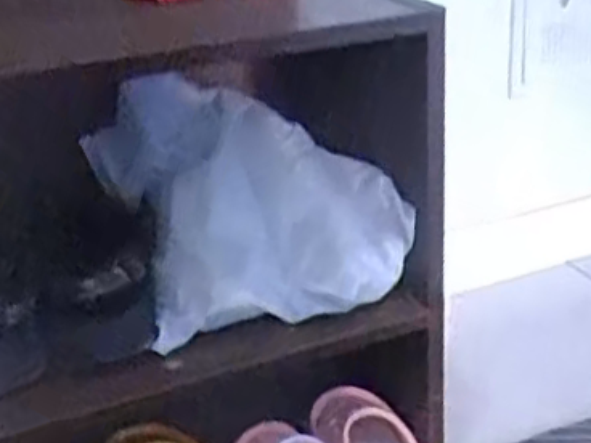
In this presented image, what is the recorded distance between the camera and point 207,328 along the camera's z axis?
85.5cm

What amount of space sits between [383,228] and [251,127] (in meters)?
0.194

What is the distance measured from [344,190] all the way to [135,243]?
207 mm

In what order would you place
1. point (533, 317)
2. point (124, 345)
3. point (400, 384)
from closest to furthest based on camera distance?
point (124, 345) → point (400, 384) → point (533, 317)

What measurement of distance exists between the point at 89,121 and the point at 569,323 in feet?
2.184

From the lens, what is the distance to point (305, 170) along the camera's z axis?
98.3cm

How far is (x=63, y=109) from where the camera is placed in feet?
3.177

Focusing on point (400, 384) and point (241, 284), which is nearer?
point (241, 284)

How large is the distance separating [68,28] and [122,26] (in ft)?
0.174

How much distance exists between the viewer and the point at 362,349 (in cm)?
92.1

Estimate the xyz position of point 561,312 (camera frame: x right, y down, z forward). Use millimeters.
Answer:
(350, 120, 1235)

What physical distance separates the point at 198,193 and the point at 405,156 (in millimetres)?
204

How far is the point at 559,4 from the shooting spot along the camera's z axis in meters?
1.259

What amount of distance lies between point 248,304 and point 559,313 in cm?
54.2

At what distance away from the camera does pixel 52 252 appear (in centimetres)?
82.3

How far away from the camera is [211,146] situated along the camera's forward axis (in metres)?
0.975

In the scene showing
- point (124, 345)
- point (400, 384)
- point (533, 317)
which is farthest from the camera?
point (533, 317)

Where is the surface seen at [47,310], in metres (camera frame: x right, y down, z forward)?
(-0.206, 0.075, 0.821)

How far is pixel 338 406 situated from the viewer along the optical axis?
3.340 ft

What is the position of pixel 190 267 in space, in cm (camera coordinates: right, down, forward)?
(-9.4, 4.1, 87.4)

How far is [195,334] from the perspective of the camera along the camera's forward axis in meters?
0.849

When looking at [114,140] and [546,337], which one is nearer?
[114,140]

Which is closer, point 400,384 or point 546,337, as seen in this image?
point 400,384
